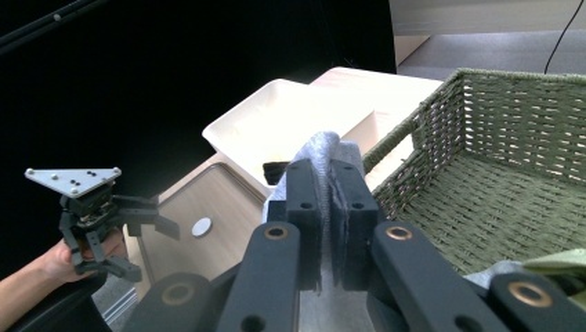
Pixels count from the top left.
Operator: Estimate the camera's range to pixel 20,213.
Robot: Approximately 113.9 cm
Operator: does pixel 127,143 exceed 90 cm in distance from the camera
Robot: Yes
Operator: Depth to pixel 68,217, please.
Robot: Approximately 36.5 cm
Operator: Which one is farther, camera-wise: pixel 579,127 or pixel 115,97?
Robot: Pixel 115,97
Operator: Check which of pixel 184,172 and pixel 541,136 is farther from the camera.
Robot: Pixel 184,172
